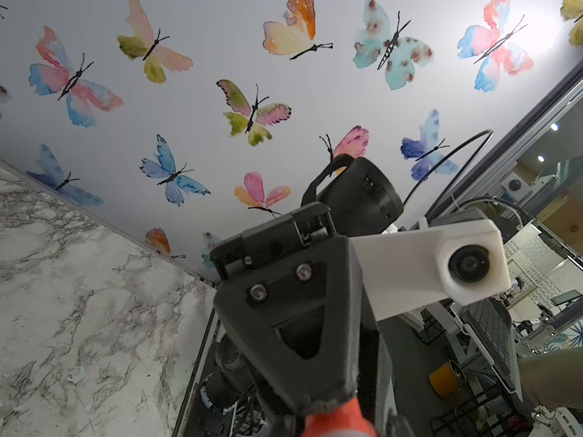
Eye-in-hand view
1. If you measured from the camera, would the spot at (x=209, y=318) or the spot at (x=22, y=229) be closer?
the spot at (x=22, y=229)
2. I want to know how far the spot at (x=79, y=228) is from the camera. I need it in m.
0.676 m
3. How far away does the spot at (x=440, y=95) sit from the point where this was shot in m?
0.629 m
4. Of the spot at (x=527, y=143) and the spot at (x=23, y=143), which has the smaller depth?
the spot at (x=527, y=143)
